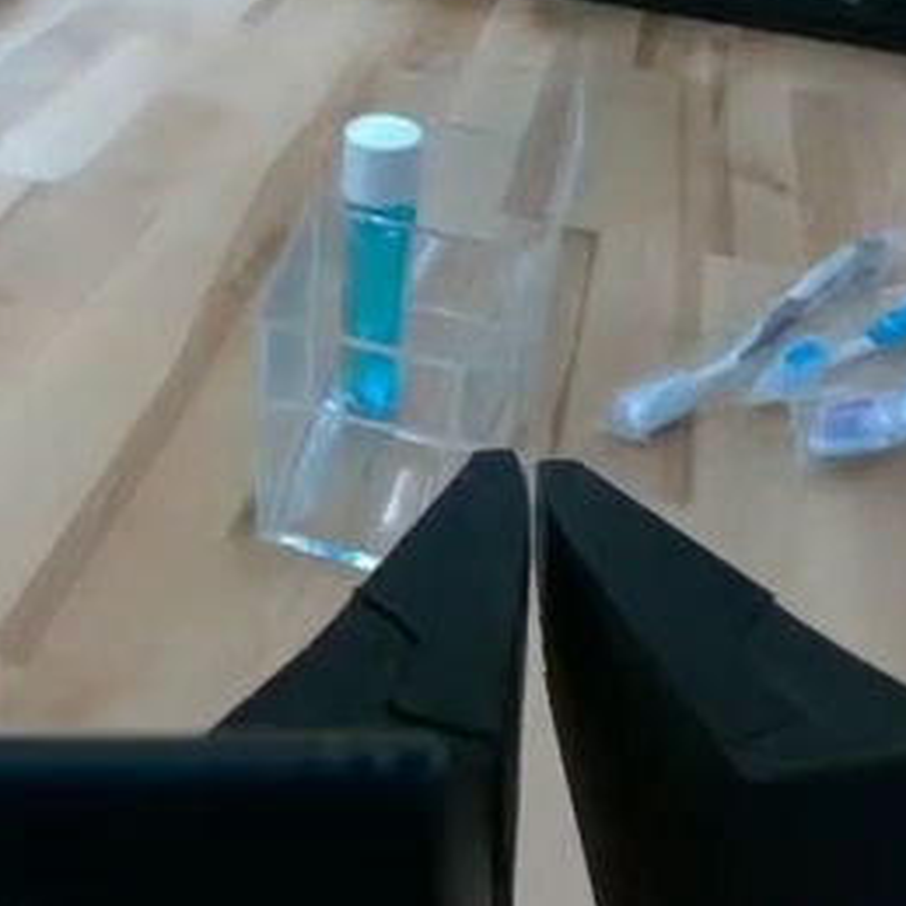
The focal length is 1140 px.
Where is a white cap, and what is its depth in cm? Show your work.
Pixel: (383, 155)
Opposite edges: (383, 113), (383, 208)
Size in the image = 208 − 113 = 95 px
Real size ≈ 2.7 cm
Depth = focal length × real size ÷ size in the image = 1140 × 2.7 ÷ 95 = 32.4 cm
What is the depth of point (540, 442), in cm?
34.4
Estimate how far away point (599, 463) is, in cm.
34.0
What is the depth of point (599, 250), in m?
0.44
